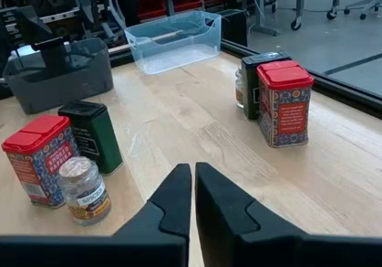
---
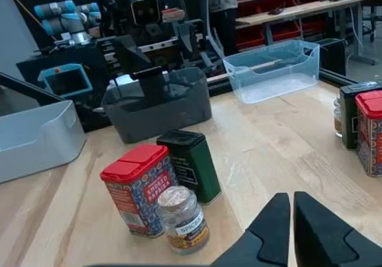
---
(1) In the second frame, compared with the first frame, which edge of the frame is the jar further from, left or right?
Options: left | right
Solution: left
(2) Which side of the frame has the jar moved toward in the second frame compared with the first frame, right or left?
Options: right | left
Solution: right
